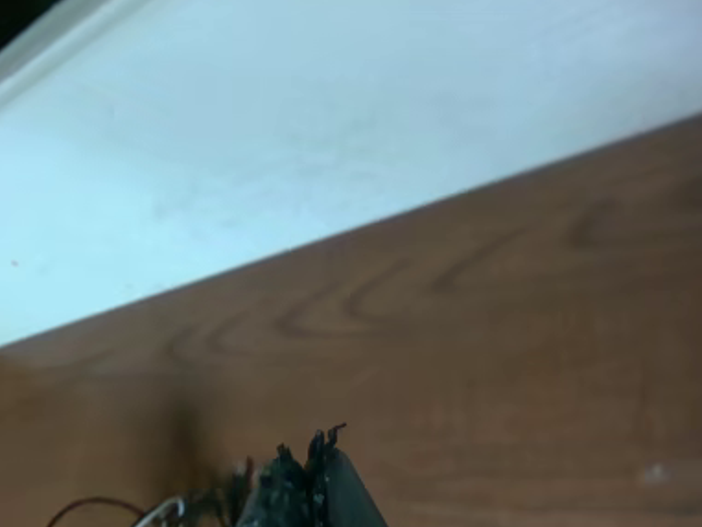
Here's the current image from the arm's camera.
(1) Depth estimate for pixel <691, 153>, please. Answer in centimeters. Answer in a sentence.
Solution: The z-distance from the camera to pixel <691, 153> is 56.4 centimeters.
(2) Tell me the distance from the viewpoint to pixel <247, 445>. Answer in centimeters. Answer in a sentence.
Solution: The distance between the lens and pixel <247, 445> is 65.7 centimeters.
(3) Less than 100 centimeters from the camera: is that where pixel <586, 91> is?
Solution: yes
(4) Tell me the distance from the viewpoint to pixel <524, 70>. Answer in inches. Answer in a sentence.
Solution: Pixel <524, 70> appears at a camera distance of 21.0 inches.
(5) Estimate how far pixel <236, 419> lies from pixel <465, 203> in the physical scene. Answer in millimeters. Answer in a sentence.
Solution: The distance of pixel <465, 203> from pixel <236, 419> is about 354 millimeters.
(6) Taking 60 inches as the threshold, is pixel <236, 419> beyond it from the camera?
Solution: no
